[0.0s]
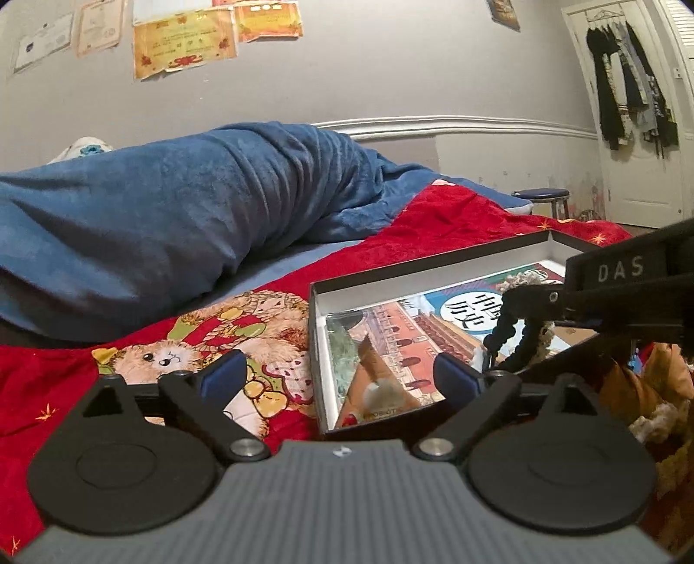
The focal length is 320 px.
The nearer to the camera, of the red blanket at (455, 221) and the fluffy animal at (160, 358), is the fluffy animal.
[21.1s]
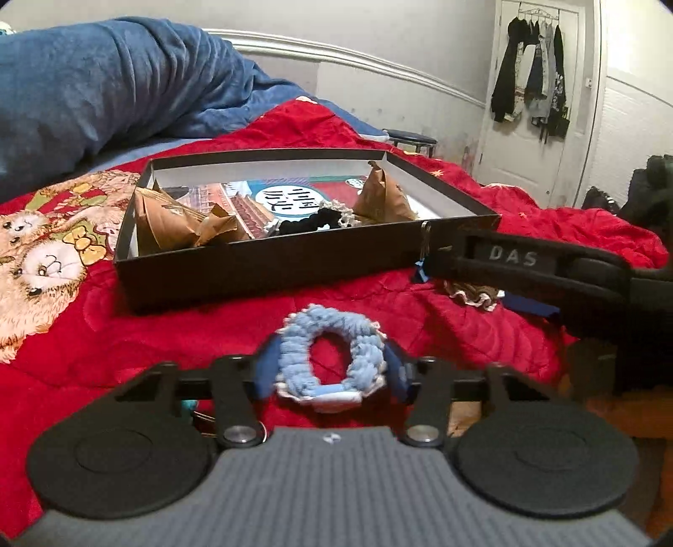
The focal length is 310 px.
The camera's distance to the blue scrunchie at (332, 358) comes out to 15.2 centimetres.
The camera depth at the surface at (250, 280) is 19.1 centimetres.
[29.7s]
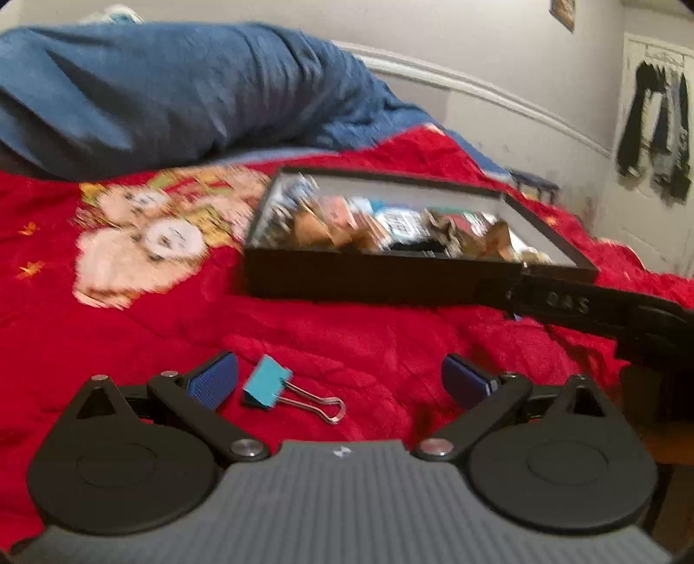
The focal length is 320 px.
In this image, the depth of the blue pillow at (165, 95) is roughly 39.2 centimetres.
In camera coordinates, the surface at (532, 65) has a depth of 131.3 centimetres.
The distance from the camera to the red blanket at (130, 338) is 16.1 centimetres.
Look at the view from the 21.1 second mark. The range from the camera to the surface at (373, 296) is 21.6 centimetres.
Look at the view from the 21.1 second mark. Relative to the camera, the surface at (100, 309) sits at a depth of 16.3 centimetres.
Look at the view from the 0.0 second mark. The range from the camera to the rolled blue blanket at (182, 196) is 42.9 centimetres.
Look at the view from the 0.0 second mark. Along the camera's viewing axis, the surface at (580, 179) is 194.9 centimetres out.
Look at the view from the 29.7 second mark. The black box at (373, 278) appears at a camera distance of 21.9 centimetres.
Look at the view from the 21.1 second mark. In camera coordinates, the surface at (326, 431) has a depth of 6.2 centimetres.
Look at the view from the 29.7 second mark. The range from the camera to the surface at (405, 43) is 106.2 centimetres.
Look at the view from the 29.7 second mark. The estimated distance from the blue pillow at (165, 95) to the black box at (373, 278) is 44.7 centimetres.
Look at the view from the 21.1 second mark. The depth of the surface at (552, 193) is 231.8 centimetres.
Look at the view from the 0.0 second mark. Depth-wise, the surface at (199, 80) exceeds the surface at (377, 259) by 38.0 centimetres.
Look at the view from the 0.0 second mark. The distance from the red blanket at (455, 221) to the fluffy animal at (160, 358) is 55.7 centimetres.
